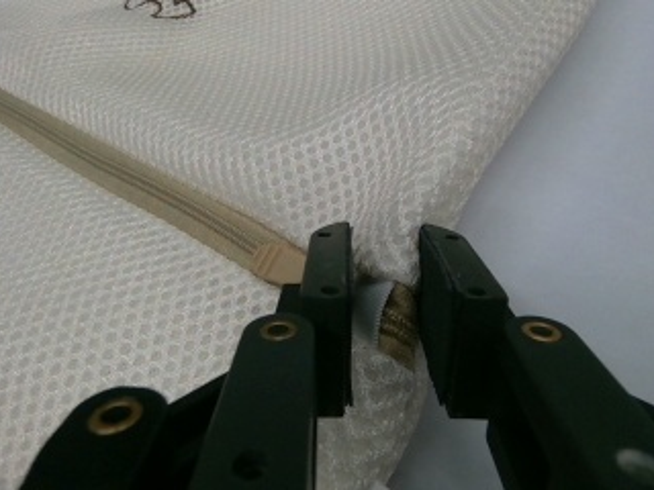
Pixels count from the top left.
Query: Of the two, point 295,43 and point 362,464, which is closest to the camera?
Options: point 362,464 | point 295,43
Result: point 362,464
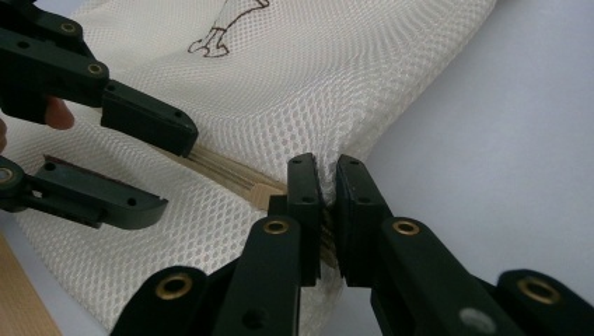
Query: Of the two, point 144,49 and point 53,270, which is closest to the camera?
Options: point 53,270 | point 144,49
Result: point 53,270
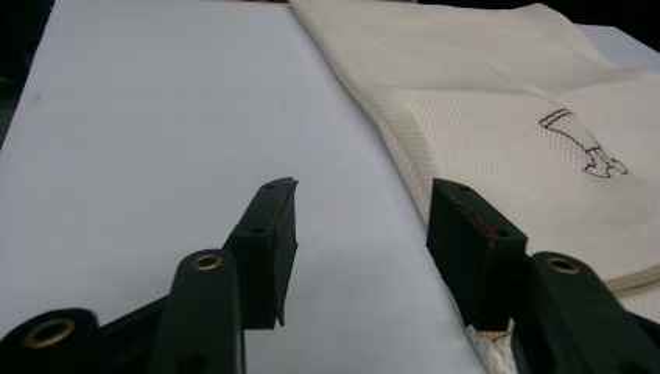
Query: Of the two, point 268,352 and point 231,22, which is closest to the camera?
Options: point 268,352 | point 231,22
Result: point 268,352
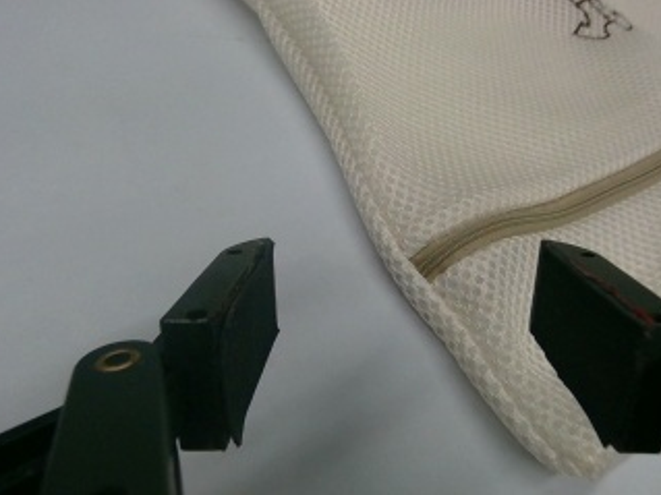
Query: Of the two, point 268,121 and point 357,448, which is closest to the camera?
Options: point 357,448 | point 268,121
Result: point 357,448
